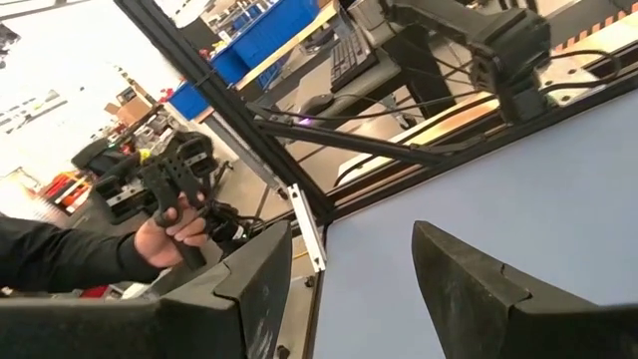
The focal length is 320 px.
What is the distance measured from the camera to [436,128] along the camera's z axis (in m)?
0.583

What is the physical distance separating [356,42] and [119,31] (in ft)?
11.068

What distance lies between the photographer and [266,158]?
53.1 cm

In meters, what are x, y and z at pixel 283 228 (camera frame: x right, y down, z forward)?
(-0.012, 0.014, 0.095)

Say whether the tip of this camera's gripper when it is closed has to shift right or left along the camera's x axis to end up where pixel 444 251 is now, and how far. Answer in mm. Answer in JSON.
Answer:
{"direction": "right", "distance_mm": 21}

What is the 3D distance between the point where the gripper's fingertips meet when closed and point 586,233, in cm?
32.5

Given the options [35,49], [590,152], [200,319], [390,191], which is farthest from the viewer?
[35,49]

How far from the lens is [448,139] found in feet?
1.751

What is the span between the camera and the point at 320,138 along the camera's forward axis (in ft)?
1.630

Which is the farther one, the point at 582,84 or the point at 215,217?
the point at 215,217

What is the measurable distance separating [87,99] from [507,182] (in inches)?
166.74

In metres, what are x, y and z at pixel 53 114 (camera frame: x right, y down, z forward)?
(-2.898, -0.723, 3.417)

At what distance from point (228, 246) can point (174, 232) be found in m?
0.309

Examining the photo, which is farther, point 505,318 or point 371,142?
point 371,142

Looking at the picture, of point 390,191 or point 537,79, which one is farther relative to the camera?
point 390,191

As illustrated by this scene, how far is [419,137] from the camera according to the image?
59.8cm

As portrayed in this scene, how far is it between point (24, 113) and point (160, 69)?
1.458m

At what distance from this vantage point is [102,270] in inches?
17.56

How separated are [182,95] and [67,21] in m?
2.201

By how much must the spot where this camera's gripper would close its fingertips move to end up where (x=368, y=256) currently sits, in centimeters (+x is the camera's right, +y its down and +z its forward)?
(5.7, 9.4, 37.0)

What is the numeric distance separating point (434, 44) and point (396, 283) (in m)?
0.617

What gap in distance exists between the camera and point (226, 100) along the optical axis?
18.80 inches

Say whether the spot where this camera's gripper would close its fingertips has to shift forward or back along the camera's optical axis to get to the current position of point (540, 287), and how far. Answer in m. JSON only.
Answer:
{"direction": "back", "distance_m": 0.046}

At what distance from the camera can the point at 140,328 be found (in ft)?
0.112

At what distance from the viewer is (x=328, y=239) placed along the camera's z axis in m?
0.571

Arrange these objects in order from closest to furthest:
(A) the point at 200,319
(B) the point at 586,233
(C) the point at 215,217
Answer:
1. (A) the point at 200,319
2. (B) the point at 586,233
3. (C) the point at 215,217

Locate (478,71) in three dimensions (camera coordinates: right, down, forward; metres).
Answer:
(0.212, -0.151, 0.437)
